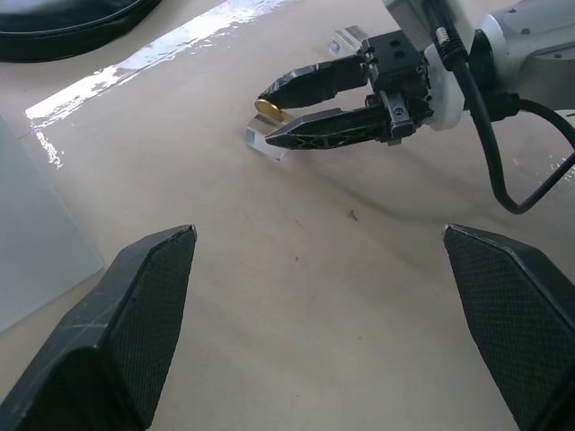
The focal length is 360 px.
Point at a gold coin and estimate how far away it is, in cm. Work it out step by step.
Position in the image: (264, 107)
Edge pixels: (255, 102), (282, 116)
Apparent size = √((282 − 255)² + (116 − 102)²) = 30 px
Physical size ≈ 2.1 cm
Distance = focal length × physical size ÷ apparent size = 360 × 2.1 ÷ 30 = 25.2 cm
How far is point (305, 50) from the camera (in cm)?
30.5
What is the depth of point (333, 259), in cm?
20.9
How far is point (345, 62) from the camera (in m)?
0.232
